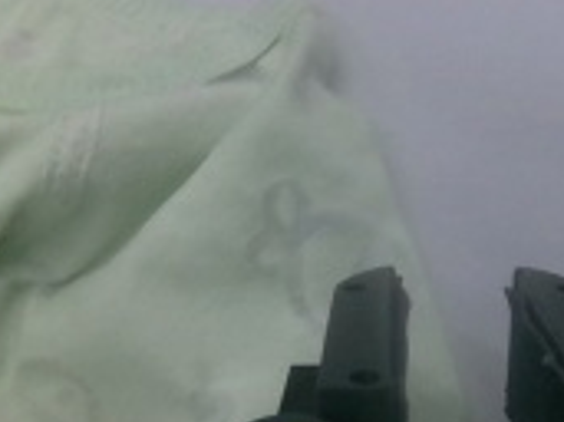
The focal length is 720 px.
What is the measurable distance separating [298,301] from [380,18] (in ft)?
0.272

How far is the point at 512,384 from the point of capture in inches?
3.30

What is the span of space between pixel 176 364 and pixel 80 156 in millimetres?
35

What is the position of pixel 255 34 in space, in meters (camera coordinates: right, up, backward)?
(-0.004, 0.034, -0.147)

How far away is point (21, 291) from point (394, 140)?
0.071 metres

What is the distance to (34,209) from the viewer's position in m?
0.109

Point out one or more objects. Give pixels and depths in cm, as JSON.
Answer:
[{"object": "garment", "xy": [24, 219], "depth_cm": 10.9}]

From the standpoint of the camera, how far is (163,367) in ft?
0.321

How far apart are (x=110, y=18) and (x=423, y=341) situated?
0.103m

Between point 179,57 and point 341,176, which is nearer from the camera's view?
point 341,176

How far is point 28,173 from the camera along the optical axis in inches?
4.35

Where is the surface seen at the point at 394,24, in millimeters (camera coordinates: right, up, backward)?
(25, 40, -158)

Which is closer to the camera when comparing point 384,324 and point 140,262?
point 384,324

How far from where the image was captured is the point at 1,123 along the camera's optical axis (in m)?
0.122

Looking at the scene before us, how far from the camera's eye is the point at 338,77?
5.87 inches

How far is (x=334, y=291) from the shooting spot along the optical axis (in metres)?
0.093

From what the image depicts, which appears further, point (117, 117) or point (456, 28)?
point (456, 28)

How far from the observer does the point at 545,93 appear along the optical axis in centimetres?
14.2
